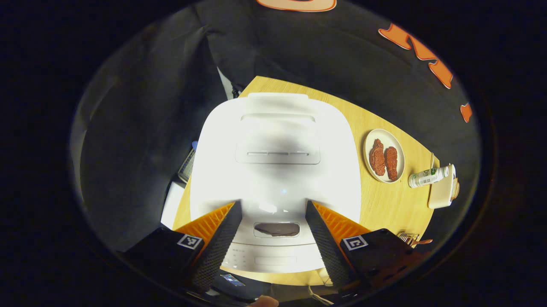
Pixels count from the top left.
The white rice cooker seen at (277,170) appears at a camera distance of 16 cm.
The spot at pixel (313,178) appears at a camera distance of 16 cm.
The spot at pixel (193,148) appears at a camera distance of 85 cm.
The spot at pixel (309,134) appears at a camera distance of 18 cm.
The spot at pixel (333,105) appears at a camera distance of 45 cm.
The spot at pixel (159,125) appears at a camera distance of 47 cm.
